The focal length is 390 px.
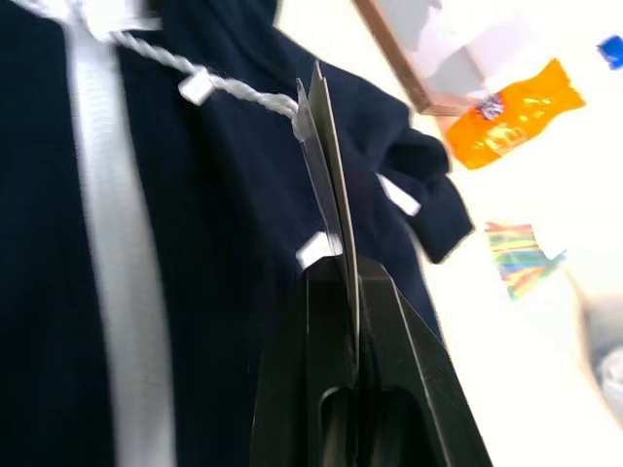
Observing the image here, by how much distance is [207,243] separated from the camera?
5.09 inches

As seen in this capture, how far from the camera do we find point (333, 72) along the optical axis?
24.6cm

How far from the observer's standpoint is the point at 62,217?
109 millimetres

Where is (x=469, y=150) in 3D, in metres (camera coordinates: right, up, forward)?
(0.167, 0.085, 0.393)

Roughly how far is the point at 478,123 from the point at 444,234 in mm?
170

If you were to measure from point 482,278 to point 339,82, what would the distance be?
7.61 inches

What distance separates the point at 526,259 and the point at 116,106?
377mm

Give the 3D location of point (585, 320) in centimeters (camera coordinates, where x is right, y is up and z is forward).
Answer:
(32.5, -10.1, 44.6)

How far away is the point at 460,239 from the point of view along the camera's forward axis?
28.2 centimetres

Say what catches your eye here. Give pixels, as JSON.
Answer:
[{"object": "thin white paper tag", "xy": [326, 157]}]

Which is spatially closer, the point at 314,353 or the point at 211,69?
the point at 314,353

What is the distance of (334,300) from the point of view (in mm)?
70

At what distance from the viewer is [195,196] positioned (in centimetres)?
13.4

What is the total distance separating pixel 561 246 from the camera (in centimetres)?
40.7

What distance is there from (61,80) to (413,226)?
0.692 feet

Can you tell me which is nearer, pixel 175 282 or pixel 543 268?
pixel 175 282

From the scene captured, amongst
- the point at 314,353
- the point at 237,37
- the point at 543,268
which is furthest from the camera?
the point at 543,268

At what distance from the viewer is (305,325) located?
65 mm
